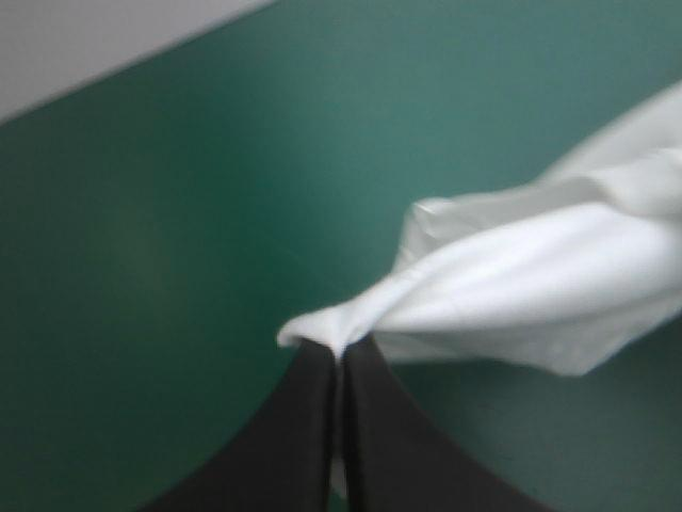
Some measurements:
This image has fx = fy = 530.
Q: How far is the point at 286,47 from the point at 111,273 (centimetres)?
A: 26.2 centimeters
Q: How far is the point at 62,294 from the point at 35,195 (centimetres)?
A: 10.7 centimeters
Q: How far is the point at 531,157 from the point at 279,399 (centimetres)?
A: 39.1 centimeters
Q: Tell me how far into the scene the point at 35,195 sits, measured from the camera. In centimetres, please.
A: 51.3 centimeters
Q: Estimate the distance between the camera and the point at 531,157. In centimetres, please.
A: 42.9 centimeters
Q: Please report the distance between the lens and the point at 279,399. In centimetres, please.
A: 8.6 centimeters
